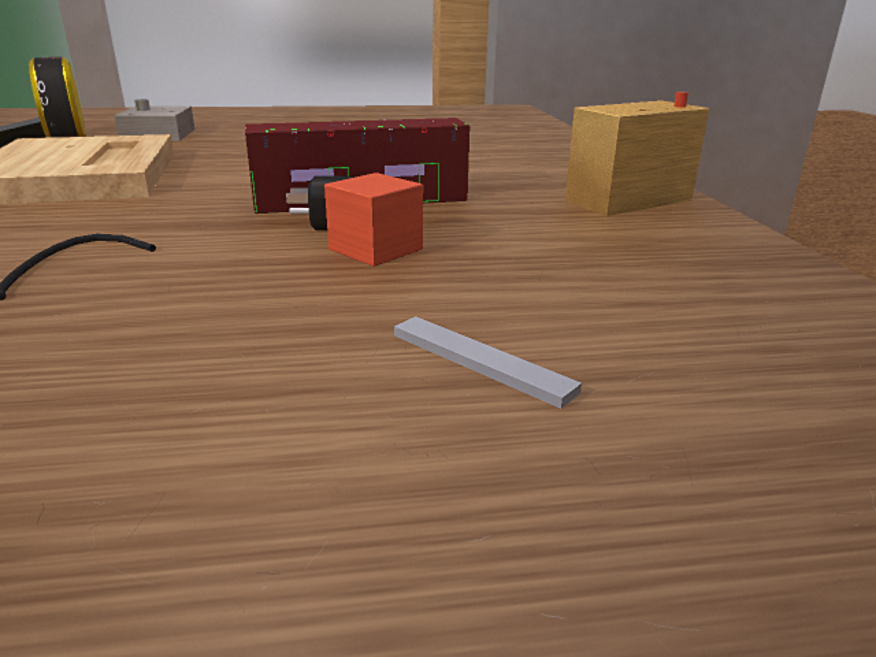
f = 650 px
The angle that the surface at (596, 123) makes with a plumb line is 0 deg.
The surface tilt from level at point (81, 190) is 90 deg.
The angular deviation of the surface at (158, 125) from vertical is 0 deg.
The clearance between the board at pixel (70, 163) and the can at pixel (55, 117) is 41mm.
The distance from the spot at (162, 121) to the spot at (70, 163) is 203mm.
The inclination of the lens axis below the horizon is 27 deg.
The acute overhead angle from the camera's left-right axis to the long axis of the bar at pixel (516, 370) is 41 deg.
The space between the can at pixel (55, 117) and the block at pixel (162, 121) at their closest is 32mm.
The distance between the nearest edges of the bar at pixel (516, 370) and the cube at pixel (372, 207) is 81mm.
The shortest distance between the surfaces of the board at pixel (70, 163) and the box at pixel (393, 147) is 85mm.
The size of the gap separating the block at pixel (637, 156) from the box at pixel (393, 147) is 78mm.
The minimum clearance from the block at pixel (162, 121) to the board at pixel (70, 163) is 74mm.
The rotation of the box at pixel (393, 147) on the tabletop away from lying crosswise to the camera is 15 deg.
